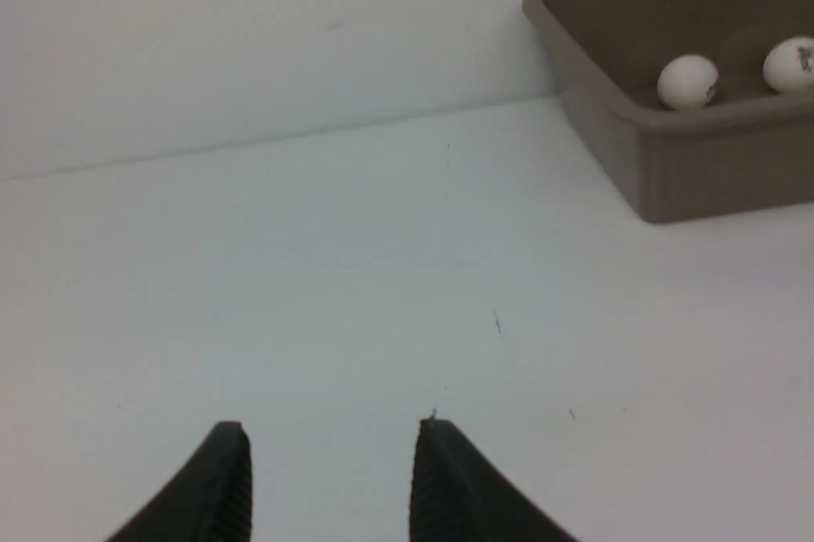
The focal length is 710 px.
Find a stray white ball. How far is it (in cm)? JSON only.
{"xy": [689, 78], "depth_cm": 50.1}
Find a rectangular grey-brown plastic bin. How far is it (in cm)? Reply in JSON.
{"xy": [720, 159], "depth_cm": 39.2}
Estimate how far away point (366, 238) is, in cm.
46.9
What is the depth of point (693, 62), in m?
0.503
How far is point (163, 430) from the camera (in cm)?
36.5
